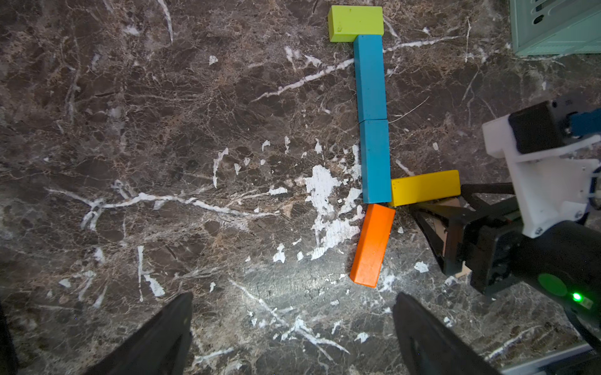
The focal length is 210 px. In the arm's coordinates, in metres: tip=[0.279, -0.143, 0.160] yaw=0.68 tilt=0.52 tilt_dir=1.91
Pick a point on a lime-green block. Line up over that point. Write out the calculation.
Lime-green block: at (351, 21)
Going straight down, the gripper lands at: (269, 237)
Offset right in the picture ~ 0.090 m
Offset up in the picture ~ 0.227 m
Picture right, in the arm's axes = (cos(yaw), sin(yaw)) = (cos(0.68), sin(0.68)) = (0.778, 0.629)
Picture up, in the arm's axes = (-sin(yaw), cos(yaw)) = (-0.629, 0.778)
Move = offset right * picture right + offset up * picture up = 0.090 * (0.778, 0.629) + 0.227 * (-0.629, 0.778) = (-0.073, 0.233) m
Goal = tip + move = (0.279, -0.143) + (-0.073, 0.233) = (0.206, 0.090) m
Length of the move = sqrt((-0.073)**2 + 0.233**2) = 0.244 m
Lined up already (within 0.02 m)? 0.244 >= 0.02, so no
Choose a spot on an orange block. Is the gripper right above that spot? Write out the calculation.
Orange block: at (380, 215)
Going straight down, the gripper lands at: (269, 237)
Offset right in the picture ~ 0.129 m
Offset up in the picture ~ 0.023 m
Picture right, in the arm's axes = (cos(yaw), sin(yaw)) = (cos(0.68), sin(0.68)) = (0.778, 0.629)
Picture up, in the arm's axes = (-sin(yaw), cos(yaw)) = (-0.629, 0.778)
Move = offset right * picture right + offset up * picture up = 0.129 * (0.778, 0.629) + 0.023 * (-0.629, 0.778) = (0.086, 0.099) m
Goal = tip + move = (0.279, -0.143) + (0.086, 0.099) = (0.365, -0.044) m
Length of the move = sqrt(0.086**2 + 0.099**2) = 0.131 m
Lined up (within 0.02 m)? 0.131 >= 0.02, so no
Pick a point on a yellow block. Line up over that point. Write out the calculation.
Yellow block: at (437, 185)
Going straight down, the gripper lands at: (269, 237)
Offset right in the picture ~ 0.199 m
Offset up in the picture ~ 0.055 m
Picture right, in the arm's axes = (cos(yaw), sin(yaw)) = (cos(0.68), sin(0.68)) = (0.778, 0.629)
Picture up, in the arm's axes = (-sin(yaw), cos(yaw)) = (-0.629, 0.778)
Move = offset right * picture right + offset up * picture up = 0.199 * (0.778, 0.629) + 0.055 * (-0.629, 0.778) = (0.120, 0.168) m
Goal = tip + move = (0.279, -0.143) + (0.120, 0.168) = (0.399, 0.025) m
Length of the move = sqrt(0.120**2 + 0.168**2) = 0.206 m
Lined up already (within 0.02 m)? 0.206 >= 0.02, so no
